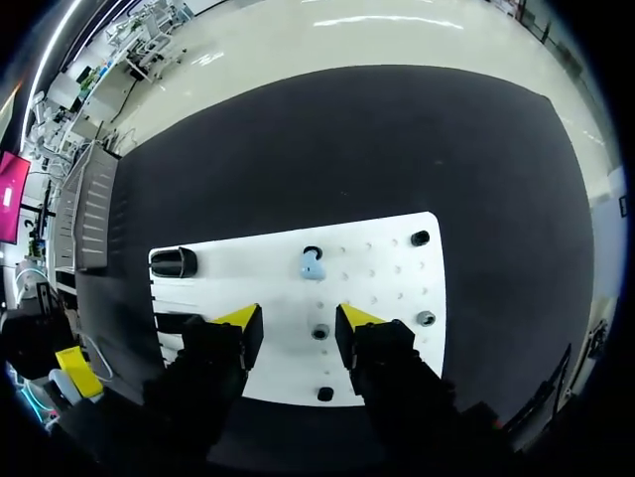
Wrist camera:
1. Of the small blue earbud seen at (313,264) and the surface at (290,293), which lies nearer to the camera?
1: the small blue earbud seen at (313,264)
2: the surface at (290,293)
1
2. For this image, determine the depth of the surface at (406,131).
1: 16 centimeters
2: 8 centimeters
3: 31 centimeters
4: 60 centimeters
1
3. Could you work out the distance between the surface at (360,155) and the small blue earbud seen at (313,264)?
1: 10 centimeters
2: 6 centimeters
1
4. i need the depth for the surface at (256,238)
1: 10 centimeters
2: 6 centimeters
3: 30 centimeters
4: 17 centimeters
4
